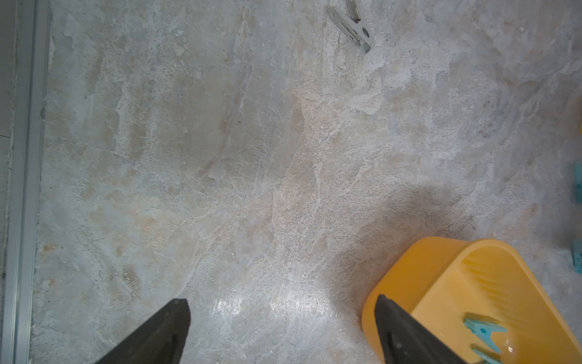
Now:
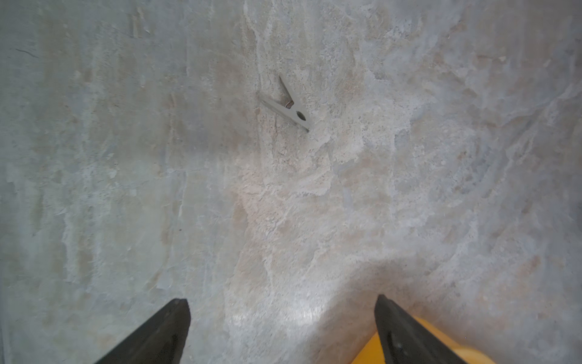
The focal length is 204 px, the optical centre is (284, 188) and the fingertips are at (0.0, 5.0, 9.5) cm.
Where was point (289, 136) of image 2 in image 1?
[349, 53]
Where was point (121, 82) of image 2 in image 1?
out of view
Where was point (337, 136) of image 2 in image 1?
[390, 64]
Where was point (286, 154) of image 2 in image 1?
[345, 69]
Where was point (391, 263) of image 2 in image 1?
[423, 189]
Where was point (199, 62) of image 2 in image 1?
out of view
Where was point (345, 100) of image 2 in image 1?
[399, 33]
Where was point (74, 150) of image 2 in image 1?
[143, 19]
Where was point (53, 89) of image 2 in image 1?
out of view
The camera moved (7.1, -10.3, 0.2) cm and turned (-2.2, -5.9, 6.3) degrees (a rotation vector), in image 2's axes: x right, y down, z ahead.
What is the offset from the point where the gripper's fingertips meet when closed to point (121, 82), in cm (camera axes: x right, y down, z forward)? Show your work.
Same point in image 1: out of view, so can't triangulate
Depth ~ 18.8 cm
Right of the camera ~ -15.0 cm
Down from the camera ~ -9.2 cm
From the fingertips = (right, down, depth) - fingertips = (-15.0, -9.2, 18.8) - (0.0, 5.0, 9.5) = (-15.0, -14.2, 9.3) cm
Would closing now pinch that exact spot? no
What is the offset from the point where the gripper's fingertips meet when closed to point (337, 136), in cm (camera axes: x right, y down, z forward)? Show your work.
Same point in image 1: (390, 64)
Lens distortion: small
Corrected for the turn = (390, 64) rotated by (2.2, 5.9, -6.3) degrees = (405, 32)
Shift in y = 32 - 136 = -104 px
Pixels from centre = 32 - 188 = -156 px
Depth = (focal length * move down - pixels from centre * move ahead) / shift = (204 * (-10.3) - (-156) * 0.2) / (-104) = (-2101.2 - (-31.2)) / (-104) = -2070 / (-104) = 19.9 cm
Right of the camera ~ 5.2 cm
Down from the camera ~ -4.7 cm
From the fingertips = (right, down, depth) - fingertips = (5.2, -4.7, 19.9) - (0.0, 5.0, 9.5) = (5.2, -9.7, 10.4) cm
Would closing now pinch that exact spot? no
